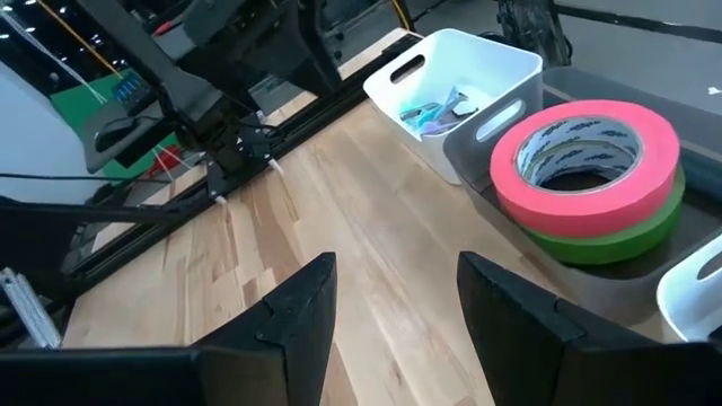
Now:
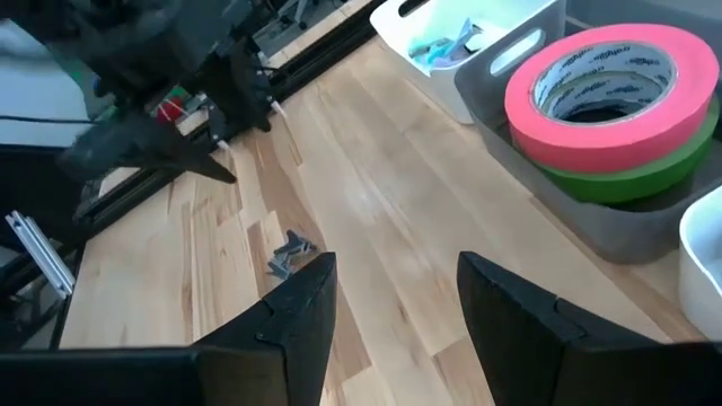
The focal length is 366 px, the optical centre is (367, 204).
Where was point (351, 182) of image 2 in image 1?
[346, 239]
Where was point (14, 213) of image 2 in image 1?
[5, 270]
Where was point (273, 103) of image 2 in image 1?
[270, 160]
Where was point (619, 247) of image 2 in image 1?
[606, 309]
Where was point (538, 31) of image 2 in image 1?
[519, 101]
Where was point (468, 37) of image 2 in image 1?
[455, 103]
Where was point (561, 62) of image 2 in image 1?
[540, 132]
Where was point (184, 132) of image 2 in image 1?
[182, 186]
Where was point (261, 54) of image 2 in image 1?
[259, 113]
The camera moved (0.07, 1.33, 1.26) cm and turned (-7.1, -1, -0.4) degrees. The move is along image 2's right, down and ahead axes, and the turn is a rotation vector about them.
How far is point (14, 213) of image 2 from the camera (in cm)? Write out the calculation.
In image 1: (5, 270)
Lens distortion: small
With the camera's turn undone = (5, 270) rotated by (7.1, 1, 0.4) degrees = (22, 221)
Disparity in x = 22 - 14 = 8 px, too small to triangulate
Depth: about 55.3 cm
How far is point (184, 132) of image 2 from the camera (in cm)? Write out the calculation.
In image 1: (182, 186)
Lens distortion: small
With the camera's turn undone = (182, 186) rotated by (7.1, 1, 0.4) degrees = (188, 139)
Disparity in y = 139 - 132 = 7 px, too small to triangulate
Depth: about 69.8 cm
